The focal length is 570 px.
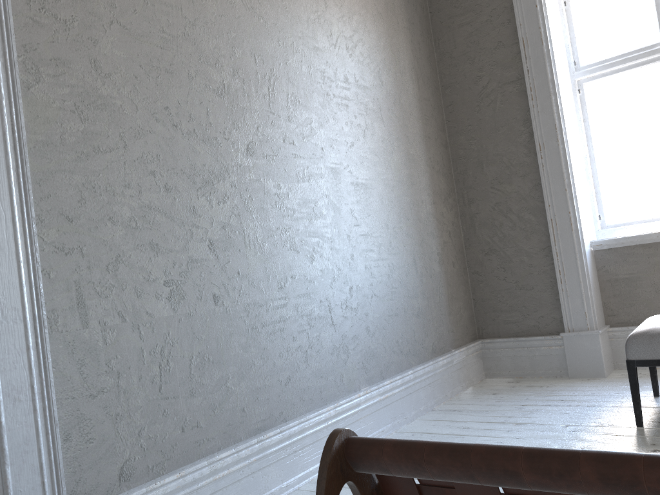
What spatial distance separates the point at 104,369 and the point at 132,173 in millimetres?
702

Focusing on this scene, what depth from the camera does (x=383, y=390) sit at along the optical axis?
10.2 ft

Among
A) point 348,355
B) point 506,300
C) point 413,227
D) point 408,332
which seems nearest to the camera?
point 348,355

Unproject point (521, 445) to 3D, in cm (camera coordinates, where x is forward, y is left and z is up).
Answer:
(267, -78, -92)

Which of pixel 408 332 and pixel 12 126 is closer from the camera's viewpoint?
pixel 12 126

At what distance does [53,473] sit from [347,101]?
238 cm

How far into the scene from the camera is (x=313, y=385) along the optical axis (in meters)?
2.72

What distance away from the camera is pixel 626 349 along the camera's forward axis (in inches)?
106

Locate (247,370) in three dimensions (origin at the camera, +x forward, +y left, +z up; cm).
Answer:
(240, 45, -52)

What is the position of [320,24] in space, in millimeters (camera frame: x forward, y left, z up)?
(3206, 191, 1251)

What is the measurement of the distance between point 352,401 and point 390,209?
1231 millimetres

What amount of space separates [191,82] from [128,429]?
1377 millimetres

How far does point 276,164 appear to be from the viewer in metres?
2.74

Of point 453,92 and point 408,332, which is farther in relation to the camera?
point 453,92

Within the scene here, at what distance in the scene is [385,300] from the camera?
334 centimetres

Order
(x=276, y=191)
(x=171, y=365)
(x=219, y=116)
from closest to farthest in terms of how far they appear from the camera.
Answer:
(x=171, y=365) → (x=219, y=116) → (x=276, y=191)

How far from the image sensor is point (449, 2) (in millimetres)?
4327

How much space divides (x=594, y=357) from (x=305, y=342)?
212cm

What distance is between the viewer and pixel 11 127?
1737mm

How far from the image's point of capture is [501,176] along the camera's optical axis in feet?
13.6

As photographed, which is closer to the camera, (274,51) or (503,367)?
(274,51)

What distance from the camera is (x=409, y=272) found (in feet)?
11.9

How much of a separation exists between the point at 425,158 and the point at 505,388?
5.48 feet
